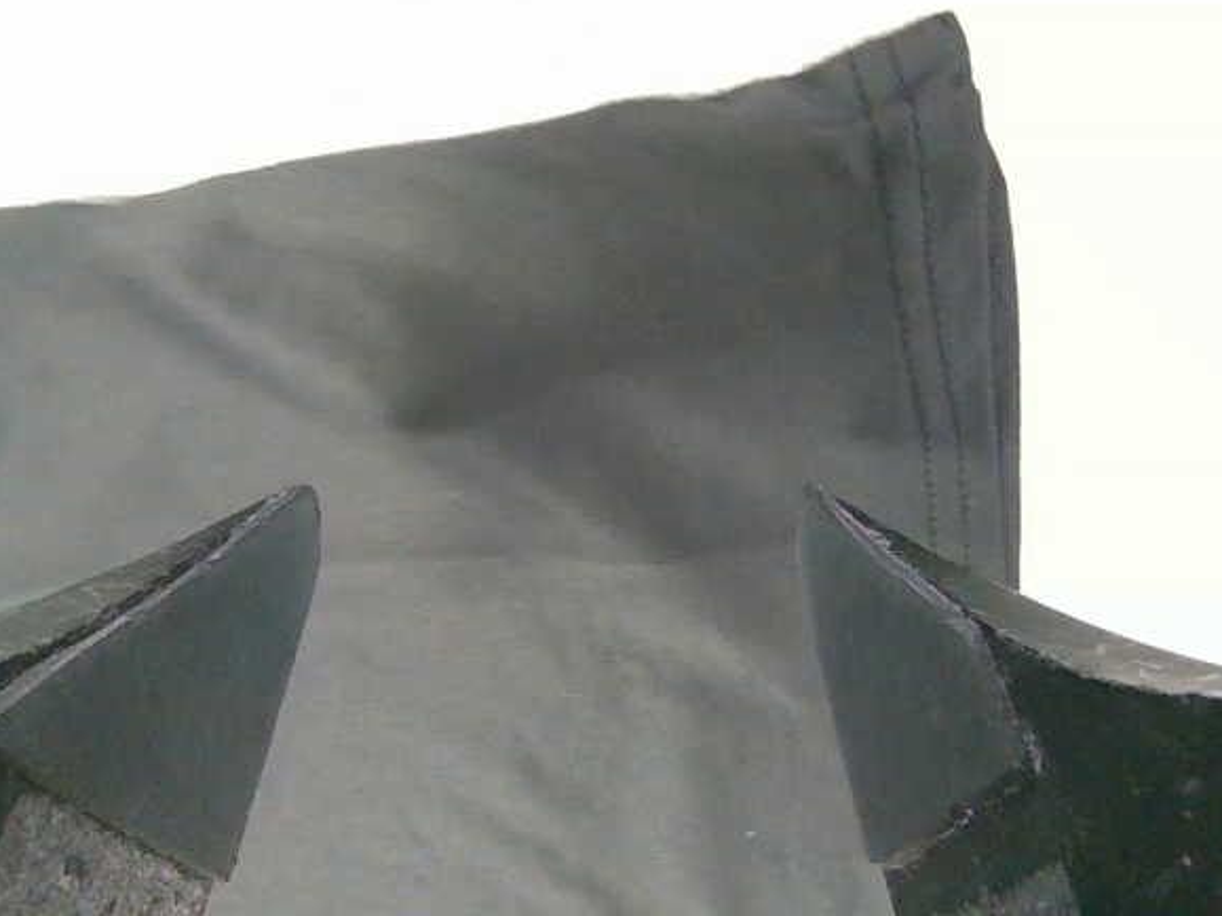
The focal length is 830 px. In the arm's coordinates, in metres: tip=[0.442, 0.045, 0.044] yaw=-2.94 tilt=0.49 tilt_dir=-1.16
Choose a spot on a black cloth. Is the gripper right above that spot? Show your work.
Black cloth: pixel (558, 357)
Spot straight below the gripper: (574, 441)
Gap right in the picture ≈ -0.003 m
Gap up in the picture ≈ 0.018 m
Picture right, in the arm's axes = (cos(yaw), sin(yaw)) = (cos(-2.94), sin(-2.94)) = (-0.980, -0.200)
Picture up, in the arm's axes = (-sin(yaw), cos(yaw)) = (0.200, -0.980)
Move = gap right · picture right + gap up · picture up = -0.003 · (-0.980, -0.200) + 0.018 · (0.200, -0.980) = (0.007, -0.017) m
New position = tip + move = (0.442, 0.045) + (0.007, -0.017) = (0.449, 0.028) m
Distance to move = √(0.007² + (-0.017)²) = 0.018 m
Lined up (within 0.02 m)? 0.018 < 0.02, so yes
